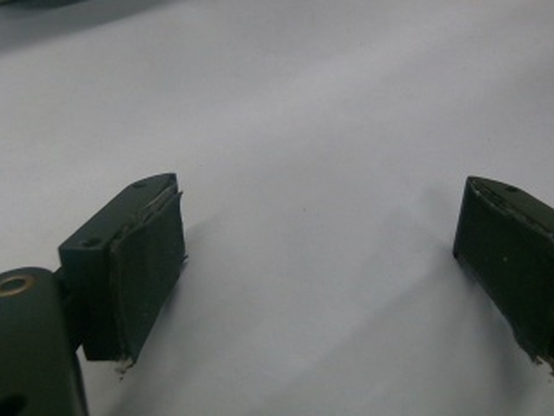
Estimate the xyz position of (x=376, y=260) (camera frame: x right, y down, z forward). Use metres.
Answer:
(0.028, 0.015, 0.104)

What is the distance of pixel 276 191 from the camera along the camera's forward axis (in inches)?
4.62

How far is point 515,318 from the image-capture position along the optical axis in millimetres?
68

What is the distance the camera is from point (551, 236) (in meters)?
0.06

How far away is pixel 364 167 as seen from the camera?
0.401 feet

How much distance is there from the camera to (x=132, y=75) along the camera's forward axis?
15.1 cm

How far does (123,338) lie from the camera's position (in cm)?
6.4

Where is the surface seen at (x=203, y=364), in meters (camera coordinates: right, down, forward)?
(-0.017, 0.037, 0.090)

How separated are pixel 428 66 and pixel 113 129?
124 mm

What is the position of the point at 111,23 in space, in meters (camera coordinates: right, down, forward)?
(-0.074, -0.083, 0.171)

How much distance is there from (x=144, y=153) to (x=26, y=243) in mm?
43

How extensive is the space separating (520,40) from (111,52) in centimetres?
17.8

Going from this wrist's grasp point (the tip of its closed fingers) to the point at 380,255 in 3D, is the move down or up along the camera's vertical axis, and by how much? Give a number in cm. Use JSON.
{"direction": "down", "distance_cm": 1.8}

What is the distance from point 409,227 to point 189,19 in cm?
13.6

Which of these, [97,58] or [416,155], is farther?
[97,58]

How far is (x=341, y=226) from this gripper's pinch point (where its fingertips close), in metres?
0.01

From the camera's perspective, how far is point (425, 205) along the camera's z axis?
113 mm

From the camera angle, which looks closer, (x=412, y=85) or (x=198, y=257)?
(x=198, y=257)

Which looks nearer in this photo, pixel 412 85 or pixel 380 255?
pixel 380 255

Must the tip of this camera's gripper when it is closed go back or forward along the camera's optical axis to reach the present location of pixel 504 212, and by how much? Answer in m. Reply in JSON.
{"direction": "back", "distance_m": 0.037}

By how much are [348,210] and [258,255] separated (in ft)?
0.10

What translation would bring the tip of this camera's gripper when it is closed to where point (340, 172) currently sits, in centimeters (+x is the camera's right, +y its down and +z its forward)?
(1.0, -0.7, 1.4)

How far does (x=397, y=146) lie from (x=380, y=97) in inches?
0.98

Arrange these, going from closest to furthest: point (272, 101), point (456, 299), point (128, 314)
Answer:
point (128, 314) → point (456, 299) → point (272, 101)

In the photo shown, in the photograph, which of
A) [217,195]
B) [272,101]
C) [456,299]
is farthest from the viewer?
[272,101]

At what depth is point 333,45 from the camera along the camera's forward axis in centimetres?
16.0

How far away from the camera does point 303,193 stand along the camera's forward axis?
0.383ft
